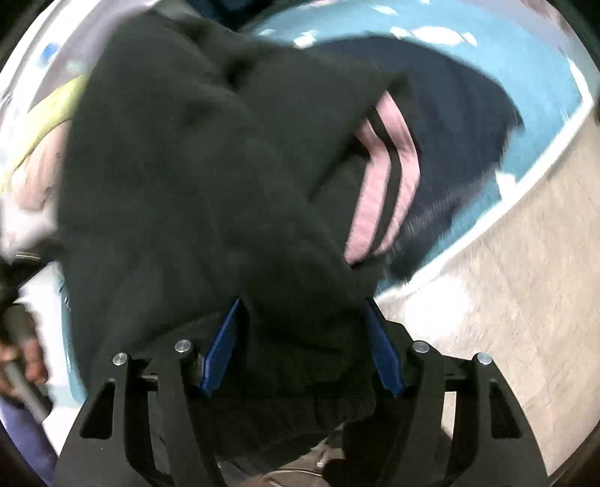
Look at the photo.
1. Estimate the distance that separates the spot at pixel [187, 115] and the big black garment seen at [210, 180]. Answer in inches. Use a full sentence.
The spot at pixel [187, 115] and the big black garment seen at [210, 180] are 2.0 inches apart.
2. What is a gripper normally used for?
Grasping and moving objects.
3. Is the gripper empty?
No, it is holding dark fabric.
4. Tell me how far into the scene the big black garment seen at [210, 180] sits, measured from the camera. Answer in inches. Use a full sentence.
Along the camera's viewing axis, the big black garment seen at [210, 180] is 4.4 inches out.
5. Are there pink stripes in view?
Yes, there are pink stripes on the dark fabric.
